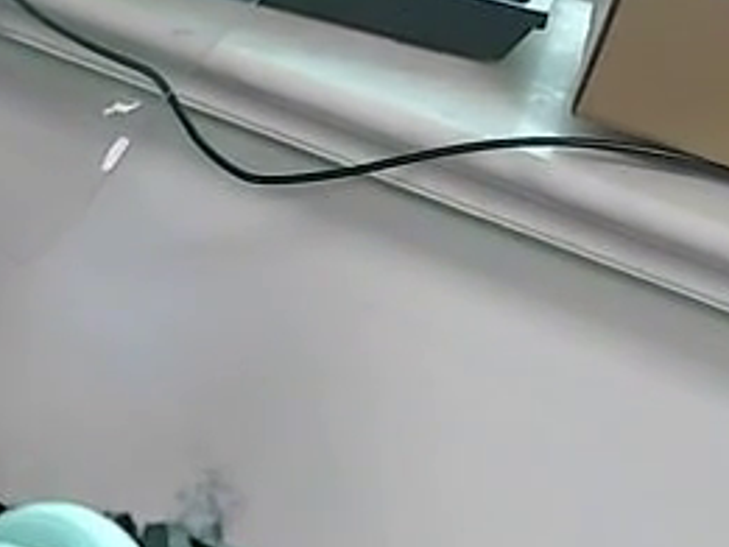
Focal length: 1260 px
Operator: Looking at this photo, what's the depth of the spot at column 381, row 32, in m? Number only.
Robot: 0.431
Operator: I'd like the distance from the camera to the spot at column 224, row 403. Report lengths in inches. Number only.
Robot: 19.3
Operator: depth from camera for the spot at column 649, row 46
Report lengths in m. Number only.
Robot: 0.368
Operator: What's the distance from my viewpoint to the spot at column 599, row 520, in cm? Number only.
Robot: 45.5
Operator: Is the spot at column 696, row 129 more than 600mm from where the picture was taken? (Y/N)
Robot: N
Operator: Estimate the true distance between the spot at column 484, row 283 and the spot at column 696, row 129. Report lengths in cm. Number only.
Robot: 8.6
